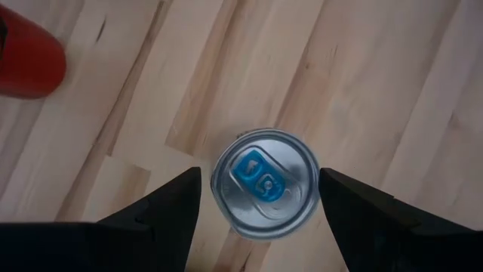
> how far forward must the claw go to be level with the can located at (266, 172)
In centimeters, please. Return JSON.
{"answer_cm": 1.3}
